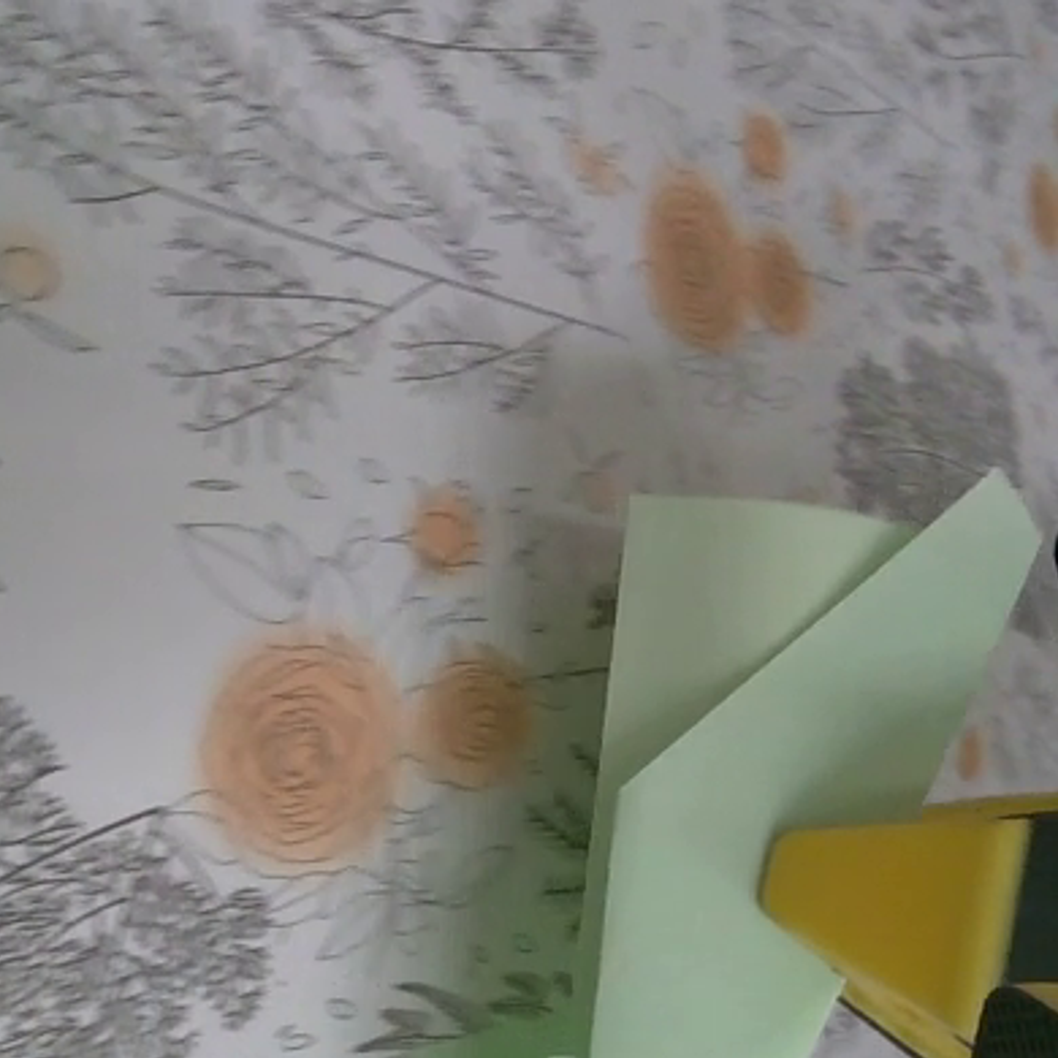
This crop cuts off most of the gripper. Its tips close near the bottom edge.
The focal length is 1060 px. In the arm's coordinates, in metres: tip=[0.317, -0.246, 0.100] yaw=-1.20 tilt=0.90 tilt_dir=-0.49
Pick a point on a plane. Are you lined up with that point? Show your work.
Plane: at (709, 950)
Spot straight below the gripper: (56, 926)
Error right in the picture ~ 0.094 m
Error up in the picture ~ -0.011 m
Picture right, in the arm's axes = (cos(yaw), sin(yaw)) = (cos(-1.20), sin(-1.20)) = (0.362, -0.932)
Picture up, in the arm's axes = (-sin(yaw), cos(yaw)) = (0.932, 0.362)
Move = error right * picture right + error up * picture up = 0.094 * (0.362, -0.932) + (-0.011) * (0.932, 0.362) = (0.024, -0.092) m
Target = tip + move = (0.317, -0.246) + (0.024, -0.092) = (0.341, -0.338) m
Length of the move = sqrt(0.024**2 + (-0.092)**2) = 0.095 m
Lined up (within 0.02 m)? 0.095 >= 0.02, so no
